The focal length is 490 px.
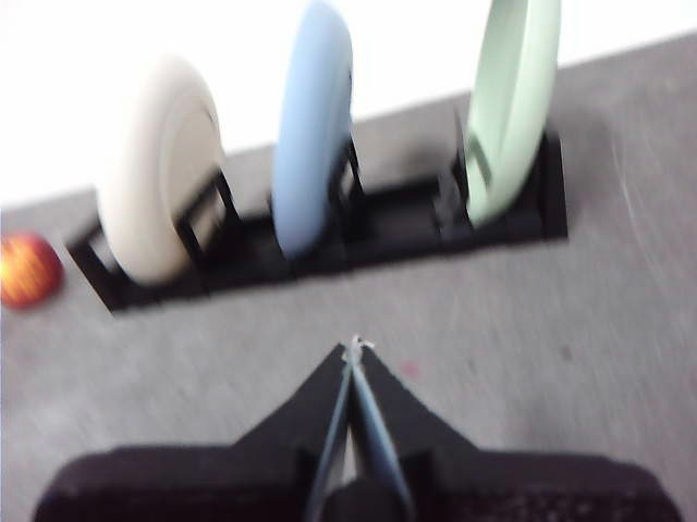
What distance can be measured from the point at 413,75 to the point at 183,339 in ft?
1.642

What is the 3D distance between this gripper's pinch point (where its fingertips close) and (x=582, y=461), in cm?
8.0

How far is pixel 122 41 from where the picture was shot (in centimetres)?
70.9

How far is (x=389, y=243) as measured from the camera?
39.0 cm

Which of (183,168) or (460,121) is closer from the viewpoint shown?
(183,168)

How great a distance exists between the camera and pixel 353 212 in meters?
0.470

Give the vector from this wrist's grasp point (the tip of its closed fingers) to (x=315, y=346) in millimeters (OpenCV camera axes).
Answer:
(-29, 36, 212)

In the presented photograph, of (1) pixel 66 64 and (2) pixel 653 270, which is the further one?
(1) pixel 66 64

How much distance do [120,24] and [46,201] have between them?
0.326 m

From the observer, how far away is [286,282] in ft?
1.376

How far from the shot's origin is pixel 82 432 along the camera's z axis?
33.7 centimetres

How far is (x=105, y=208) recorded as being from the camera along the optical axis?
0.349 metres

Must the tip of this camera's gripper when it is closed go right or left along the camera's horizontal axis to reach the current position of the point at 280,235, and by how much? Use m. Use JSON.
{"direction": "left", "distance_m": 0.058}

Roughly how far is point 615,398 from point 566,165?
26.3 centimetres

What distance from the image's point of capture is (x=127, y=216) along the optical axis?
14.09 inches

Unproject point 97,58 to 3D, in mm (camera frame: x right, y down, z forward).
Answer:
(-381, -296, 724)

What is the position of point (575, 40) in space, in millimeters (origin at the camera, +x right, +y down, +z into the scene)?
(292, -293, 660)

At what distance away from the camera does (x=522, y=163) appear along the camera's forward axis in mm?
305

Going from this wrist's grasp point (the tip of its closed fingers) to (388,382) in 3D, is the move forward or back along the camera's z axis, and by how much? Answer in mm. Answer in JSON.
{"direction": "back", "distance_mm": 29}

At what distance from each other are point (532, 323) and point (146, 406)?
0.867 ft

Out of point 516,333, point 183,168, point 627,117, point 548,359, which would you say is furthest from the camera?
point 627,117

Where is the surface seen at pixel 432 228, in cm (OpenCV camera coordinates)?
(6.4, -2.6, 41.6)

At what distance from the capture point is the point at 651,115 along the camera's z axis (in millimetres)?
484

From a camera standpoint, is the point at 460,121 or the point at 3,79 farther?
the point at 3,79

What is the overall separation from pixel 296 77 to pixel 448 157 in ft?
0.899

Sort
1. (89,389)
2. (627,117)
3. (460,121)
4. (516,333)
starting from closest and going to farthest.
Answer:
(516,333) → (89,389) → (627,117) → (460,121)

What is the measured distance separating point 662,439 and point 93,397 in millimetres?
363
